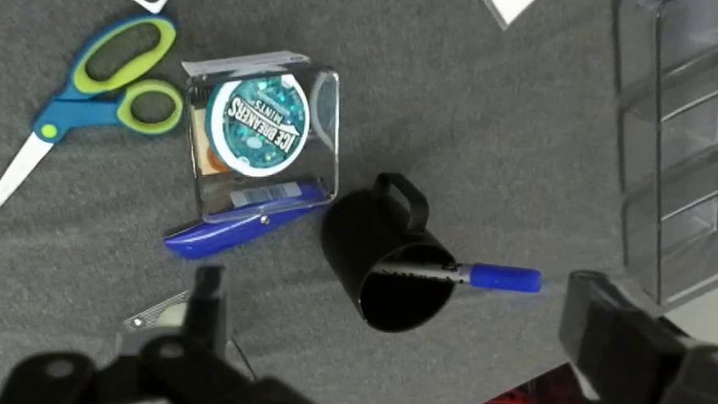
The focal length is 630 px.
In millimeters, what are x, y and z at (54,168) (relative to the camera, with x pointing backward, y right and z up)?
(-441, -224, 25)

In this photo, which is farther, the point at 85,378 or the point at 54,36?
the point at 54,36

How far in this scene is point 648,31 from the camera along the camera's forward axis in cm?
56.2

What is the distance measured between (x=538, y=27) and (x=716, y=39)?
0.185 metres

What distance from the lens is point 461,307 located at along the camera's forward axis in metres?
0.677

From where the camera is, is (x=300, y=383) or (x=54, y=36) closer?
(x=54, y=36)

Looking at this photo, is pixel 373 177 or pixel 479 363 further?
pixel 479 363

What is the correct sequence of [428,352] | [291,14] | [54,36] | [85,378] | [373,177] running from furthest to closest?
[428,352], [373,177], [291,14], [54,36], [85,378]

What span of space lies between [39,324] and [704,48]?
2.082ft

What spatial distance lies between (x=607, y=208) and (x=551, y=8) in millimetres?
239

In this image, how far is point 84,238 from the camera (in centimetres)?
47.5

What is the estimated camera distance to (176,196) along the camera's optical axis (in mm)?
489

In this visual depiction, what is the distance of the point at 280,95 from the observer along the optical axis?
43.9 cm

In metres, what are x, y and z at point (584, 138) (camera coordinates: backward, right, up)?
(-0.622, 0.210, 0.059)

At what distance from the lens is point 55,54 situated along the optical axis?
40.6 centimetres

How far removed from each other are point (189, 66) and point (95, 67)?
0.065 meters

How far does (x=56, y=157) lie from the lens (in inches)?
17.21

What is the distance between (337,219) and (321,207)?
0.027m

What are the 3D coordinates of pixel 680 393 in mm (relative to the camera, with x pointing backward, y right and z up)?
(-103, 49, -30)

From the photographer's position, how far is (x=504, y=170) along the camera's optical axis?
605mm

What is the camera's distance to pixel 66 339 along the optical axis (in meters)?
0.513

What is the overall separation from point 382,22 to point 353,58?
3.4cm

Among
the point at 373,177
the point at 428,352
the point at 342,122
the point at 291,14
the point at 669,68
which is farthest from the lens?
the point at 428,352
